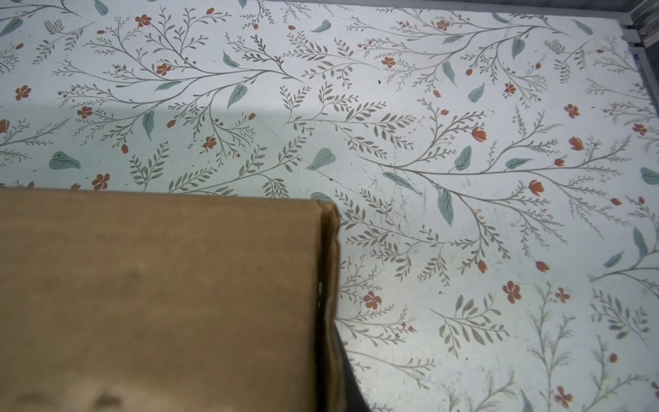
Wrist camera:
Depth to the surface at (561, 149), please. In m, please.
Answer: approx. 0.248 m
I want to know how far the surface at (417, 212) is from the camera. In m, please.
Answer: approx. 0.226 m
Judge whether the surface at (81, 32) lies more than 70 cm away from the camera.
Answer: no
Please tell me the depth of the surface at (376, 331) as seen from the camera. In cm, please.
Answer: approx. 19.7 cm
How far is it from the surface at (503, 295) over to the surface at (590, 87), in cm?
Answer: approx. 26.2 cm
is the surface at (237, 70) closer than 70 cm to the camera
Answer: yes
